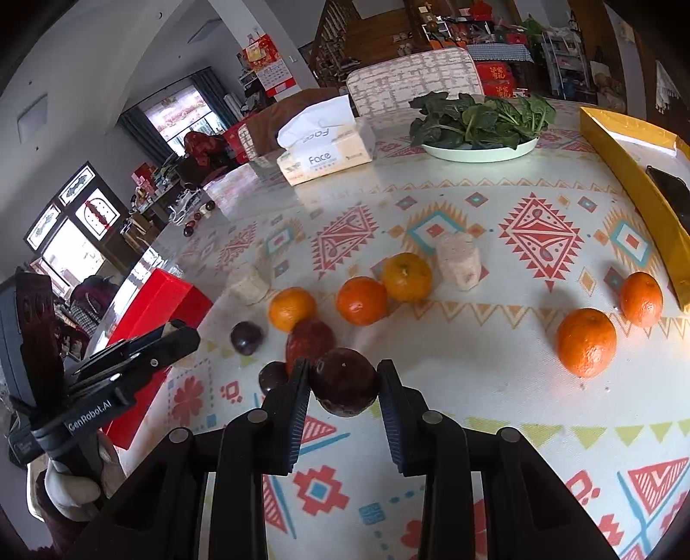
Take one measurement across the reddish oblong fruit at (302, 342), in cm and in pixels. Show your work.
True span: about 3.3 cm
Edges: (285, 350), (332, 331)
Span in pixels = sqrt((332 - 285)^2 + (350 - 331)^2) = 51 px
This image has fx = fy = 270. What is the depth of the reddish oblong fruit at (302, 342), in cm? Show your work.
Depth = focal length * true span / span in pixels = 270 * 3.3 / 51 = 17.5 cm
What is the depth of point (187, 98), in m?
4.304
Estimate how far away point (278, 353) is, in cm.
20.4
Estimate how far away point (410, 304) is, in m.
0.179
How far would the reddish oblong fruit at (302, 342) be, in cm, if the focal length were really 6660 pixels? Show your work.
Depth = focal length * true span / span in pixels = 6660 * 3.3 / 51 = 430.9 cm
